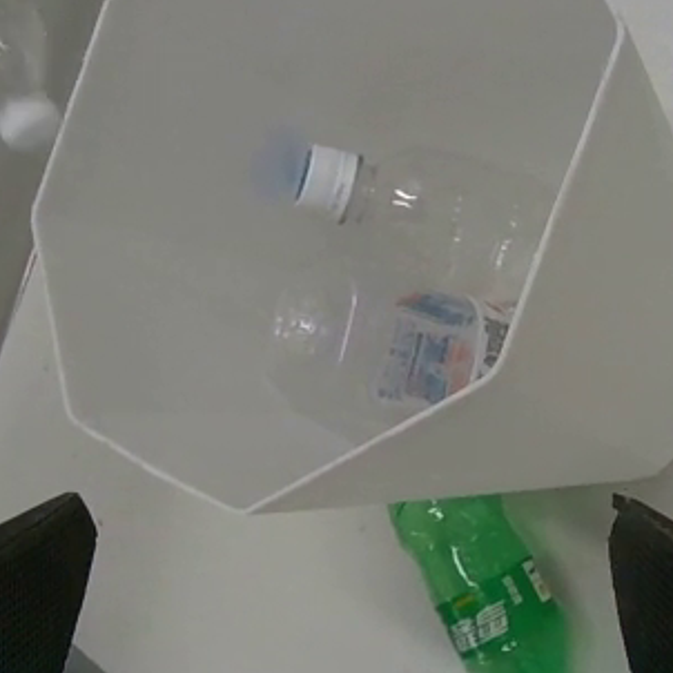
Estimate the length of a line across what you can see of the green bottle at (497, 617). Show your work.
True span ~ 5.7 cm
Opposite edges: (452, 641), (549, 591)
Apparent span = sqrt((549 - 452)**2 + (641 - 591)**2) = 109 px
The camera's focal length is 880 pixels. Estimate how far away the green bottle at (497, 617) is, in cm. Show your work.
Depth = focal length * true span / apparent span = 880 * 5.7 / 109 = 46.0 cm
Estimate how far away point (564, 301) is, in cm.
22.5
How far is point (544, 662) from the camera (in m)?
0.452
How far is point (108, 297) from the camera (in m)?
0.324
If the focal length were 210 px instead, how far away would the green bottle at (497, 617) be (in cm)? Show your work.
Depth = focal length * true span / apparent span = 210 * 5.7 / 109 = 11.0 cm
